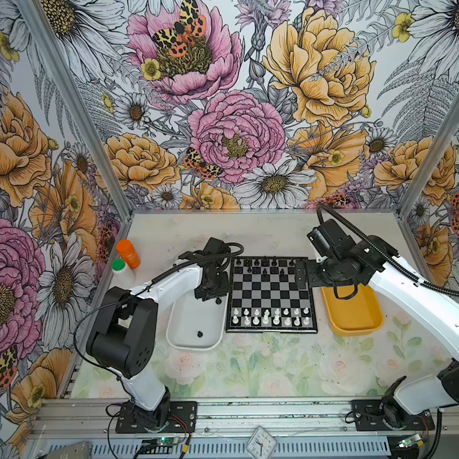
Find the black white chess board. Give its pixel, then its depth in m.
(264, 294), 0.972 m
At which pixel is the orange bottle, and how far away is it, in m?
(127, 251), 1.002 m
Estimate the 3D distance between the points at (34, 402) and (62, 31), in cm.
98.4
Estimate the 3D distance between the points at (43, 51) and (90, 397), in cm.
94.8
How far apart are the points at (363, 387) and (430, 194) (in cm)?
75.0
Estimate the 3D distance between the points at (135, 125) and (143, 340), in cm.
79.1
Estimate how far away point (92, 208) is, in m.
1.032
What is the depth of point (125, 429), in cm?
72.9
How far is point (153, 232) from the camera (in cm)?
117.9
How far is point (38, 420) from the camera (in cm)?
75.8
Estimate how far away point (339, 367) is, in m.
0.835
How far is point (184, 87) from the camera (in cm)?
90.2
